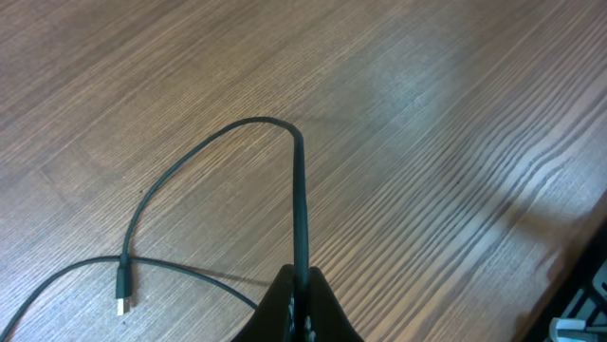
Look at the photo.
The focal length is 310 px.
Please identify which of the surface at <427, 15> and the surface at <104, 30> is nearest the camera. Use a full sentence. Of the two, the surface at <427, 15> and the surface at <104, 30>, the one nearest the camera is the surface at <104, 30>.
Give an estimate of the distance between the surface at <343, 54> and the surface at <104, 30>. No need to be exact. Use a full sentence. Taking depth into account, the surface at <343, 54> and the surface at <104, 30> are 24 cm apart.
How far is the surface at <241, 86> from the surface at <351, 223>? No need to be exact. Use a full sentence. Measured point to point, the surface at <241, 86> and the surface at <351, 223> are 18 cm apart.
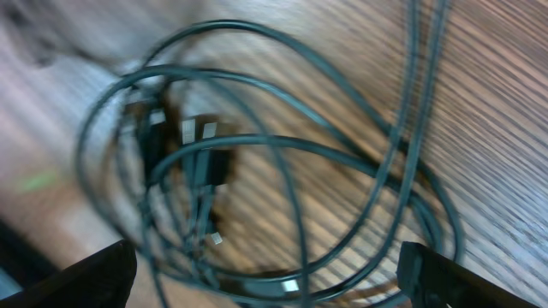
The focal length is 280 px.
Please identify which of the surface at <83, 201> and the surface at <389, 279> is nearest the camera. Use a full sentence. Of the two, the surface at <83, 201> and the surface at <389, 279>, the one nearest the camera is the surface at <389, 279>.
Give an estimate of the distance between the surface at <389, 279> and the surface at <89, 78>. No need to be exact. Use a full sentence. Taking depth into account, the surface at <389, 279> and the surface at <89, 78> are 19 cm apart.
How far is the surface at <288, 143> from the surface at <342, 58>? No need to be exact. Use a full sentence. Measured point to point, the surface at <288, 143> and the surface at <342, 58> are 4 cm apart.
